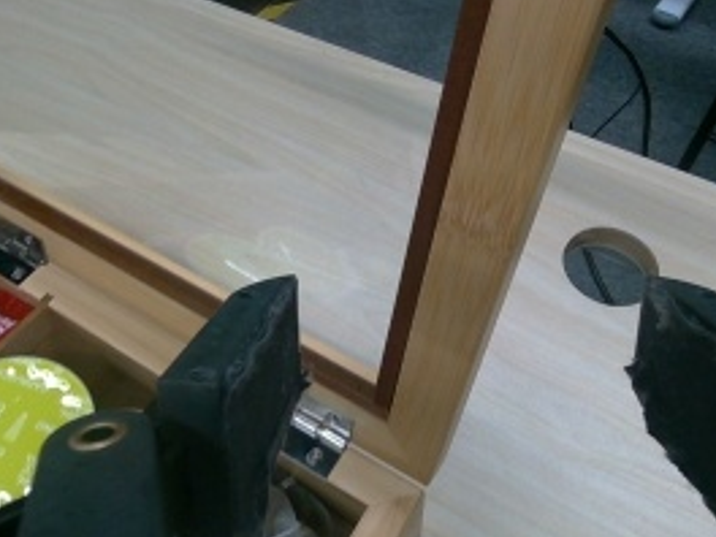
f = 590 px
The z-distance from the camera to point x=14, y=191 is 230 millimetres.
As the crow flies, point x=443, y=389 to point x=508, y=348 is 134 millimetres.
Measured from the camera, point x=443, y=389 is 152 millimetres away.
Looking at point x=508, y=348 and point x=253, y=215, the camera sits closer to point x=253, y=215.
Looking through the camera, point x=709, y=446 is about 72 millimetres away.
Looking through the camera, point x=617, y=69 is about 1317 millimetres away.
